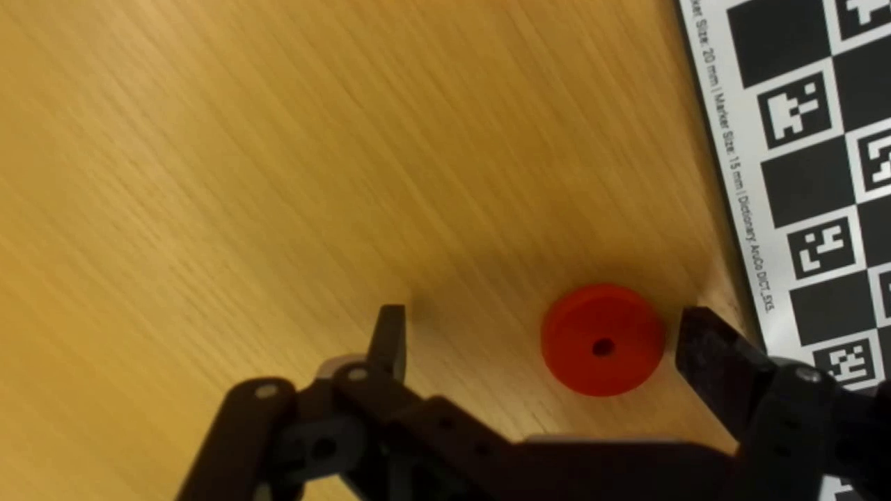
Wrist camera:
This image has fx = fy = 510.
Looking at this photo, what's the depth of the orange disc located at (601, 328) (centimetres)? 16 centimetres
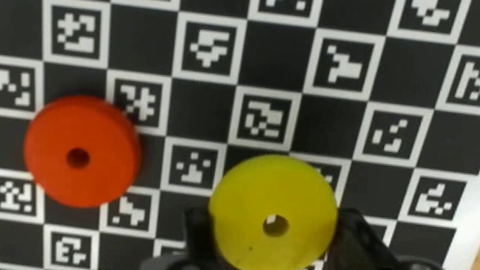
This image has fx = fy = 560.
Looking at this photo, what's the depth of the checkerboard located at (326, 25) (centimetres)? 16 centimetres
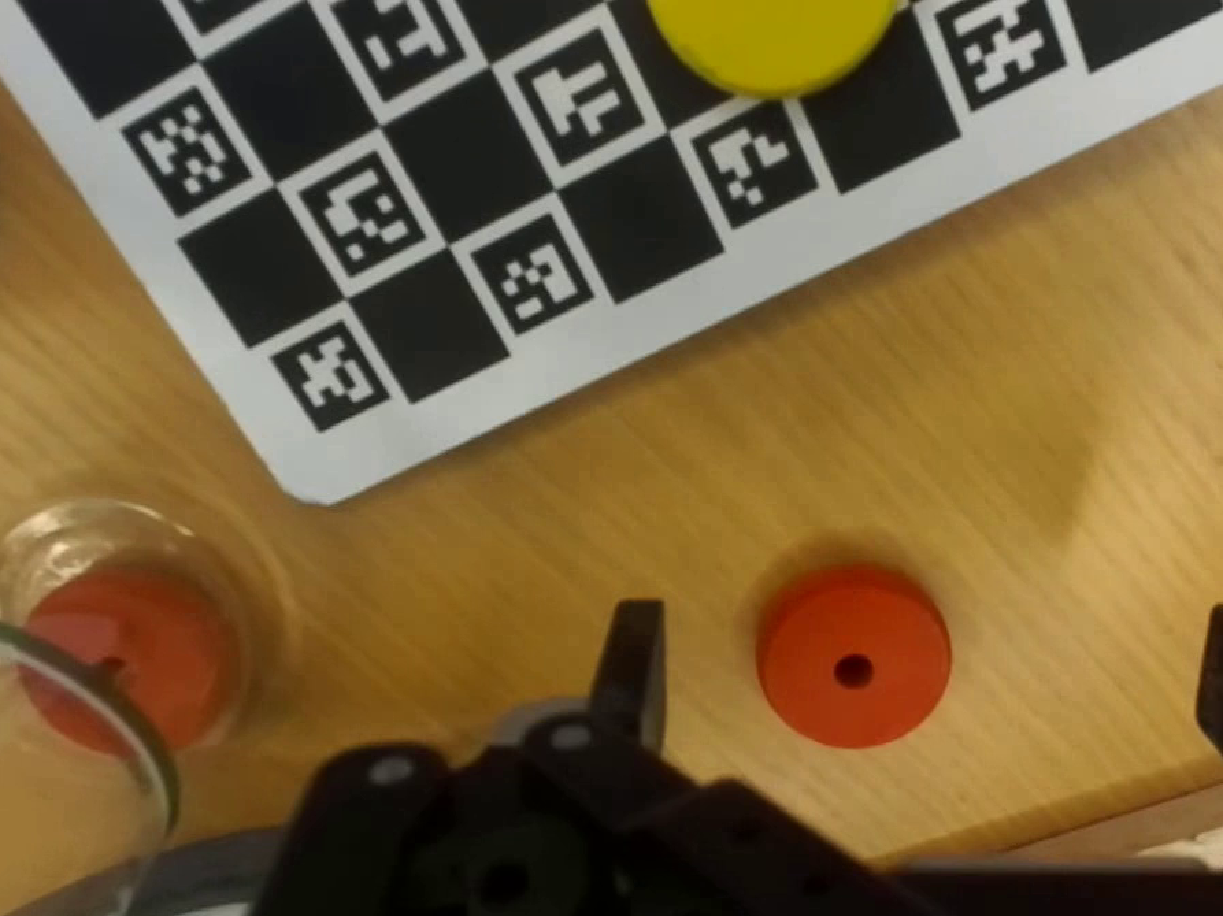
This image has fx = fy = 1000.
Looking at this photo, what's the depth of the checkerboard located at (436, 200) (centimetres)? 16 centimetres
